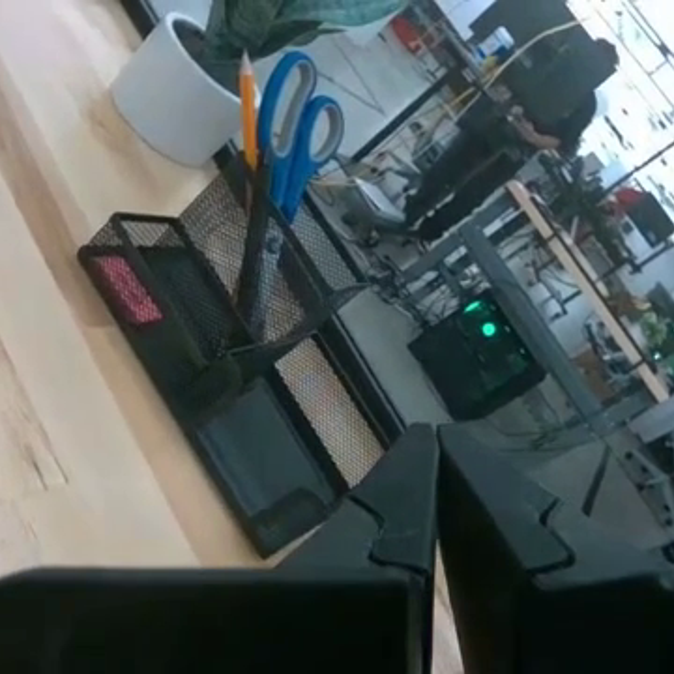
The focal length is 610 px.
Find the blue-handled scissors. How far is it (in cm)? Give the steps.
Position in the image: (293, 158)
Endpoints: (301, 53), (301, 201)
Apparent size = 201 - 53 = 148 px
Real size ≈ 8.7 cm
Distance = focal length · real size / apparent size = 610 · 8.7 / 148 = 35.9 cm
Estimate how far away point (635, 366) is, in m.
2.683
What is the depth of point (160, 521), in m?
0.291
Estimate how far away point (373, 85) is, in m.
4.261
